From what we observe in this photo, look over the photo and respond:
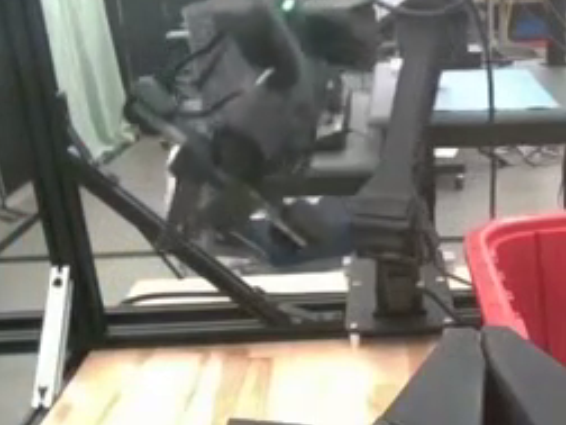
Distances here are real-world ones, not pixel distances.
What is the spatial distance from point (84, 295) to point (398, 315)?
13.90 inches

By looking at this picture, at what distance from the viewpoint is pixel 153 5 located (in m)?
5.169

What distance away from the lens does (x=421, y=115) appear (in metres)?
0.809

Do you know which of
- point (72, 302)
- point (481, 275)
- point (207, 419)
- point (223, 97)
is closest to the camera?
point (481, 275)

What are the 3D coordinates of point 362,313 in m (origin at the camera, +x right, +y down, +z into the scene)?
(0.094, 0.117, 0.839)

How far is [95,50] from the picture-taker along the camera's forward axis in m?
4.894

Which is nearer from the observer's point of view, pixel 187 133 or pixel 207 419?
pixel 187 133

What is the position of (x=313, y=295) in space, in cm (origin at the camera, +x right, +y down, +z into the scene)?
(4.1, 10.4, 92.0)

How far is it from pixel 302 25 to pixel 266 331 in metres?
0.397

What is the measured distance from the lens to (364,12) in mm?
605

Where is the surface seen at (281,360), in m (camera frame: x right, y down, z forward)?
(0.001, 0.163, 0.813)

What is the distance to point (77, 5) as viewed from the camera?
4.711m

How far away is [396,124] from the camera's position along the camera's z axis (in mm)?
813

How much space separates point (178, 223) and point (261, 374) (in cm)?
28.3

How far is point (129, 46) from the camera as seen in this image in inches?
206.01

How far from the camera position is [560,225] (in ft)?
1.831

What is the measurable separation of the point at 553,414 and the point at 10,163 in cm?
424.2

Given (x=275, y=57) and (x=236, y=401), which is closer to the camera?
(x=275, y=57)

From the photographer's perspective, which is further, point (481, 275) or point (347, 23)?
point (347, 23)

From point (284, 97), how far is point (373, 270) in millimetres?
420

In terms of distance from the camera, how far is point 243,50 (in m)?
0.562

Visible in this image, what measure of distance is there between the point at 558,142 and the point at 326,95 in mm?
734

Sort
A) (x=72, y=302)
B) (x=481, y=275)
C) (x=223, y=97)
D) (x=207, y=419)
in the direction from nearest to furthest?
(x=481, y=275) < (x=223, y=97) < (x=207, y=419) < (x=72, y=302)
